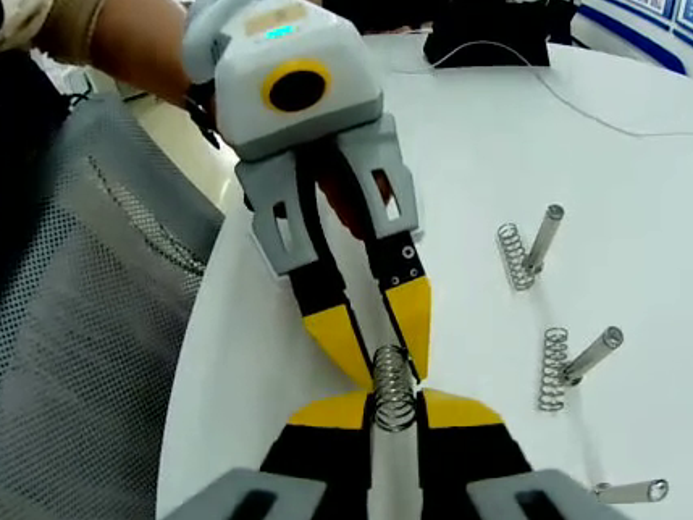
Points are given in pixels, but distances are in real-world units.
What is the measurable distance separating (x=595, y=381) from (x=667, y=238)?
178mm

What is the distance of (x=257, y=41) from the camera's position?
0.337 ft

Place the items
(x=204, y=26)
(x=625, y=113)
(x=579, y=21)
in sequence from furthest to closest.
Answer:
(x=579, y=21) > (x=625, y=113) > (x=204, y=26)

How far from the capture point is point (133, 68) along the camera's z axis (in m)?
0.215

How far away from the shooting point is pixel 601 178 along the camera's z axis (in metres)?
0.268

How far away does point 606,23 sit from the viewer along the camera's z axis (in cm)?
194.3

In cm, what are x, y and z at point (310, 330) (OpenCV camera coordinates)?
(-1.6, 3.2, 15.2)

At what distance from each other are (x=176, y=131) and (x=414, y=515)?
2.620 meters

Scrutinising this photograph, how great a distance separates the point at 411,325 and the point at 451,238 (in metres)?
0.124

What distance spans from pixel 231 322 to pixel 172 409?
78mm

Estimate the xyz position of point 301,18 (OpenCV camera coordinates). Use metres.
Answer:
(-0.020, -0.089, 0.104)

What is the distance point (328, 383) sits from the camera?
195mm

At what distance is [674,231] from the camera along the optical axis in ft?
0.695

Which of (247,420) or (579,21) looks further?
(579,21)

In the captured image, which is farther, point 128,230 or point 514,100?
point 514,100

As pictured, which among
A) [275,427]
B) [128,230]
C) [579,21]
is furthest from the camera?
[579,21]

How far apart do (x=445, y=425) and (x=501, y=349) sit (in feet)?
0.427

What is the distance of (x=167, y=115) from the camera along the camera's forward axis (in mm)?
2415

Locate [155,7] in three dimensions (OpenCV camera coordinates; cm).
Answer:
(-16.8, -19.8, 18.9)

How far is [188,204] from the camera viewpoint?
0.276 meters

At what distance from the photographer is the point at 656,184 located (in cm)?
25.0

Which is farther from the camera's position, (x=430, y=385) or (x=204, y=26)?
(x=430, y=385)

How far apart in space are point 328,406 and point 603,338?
0.436ft
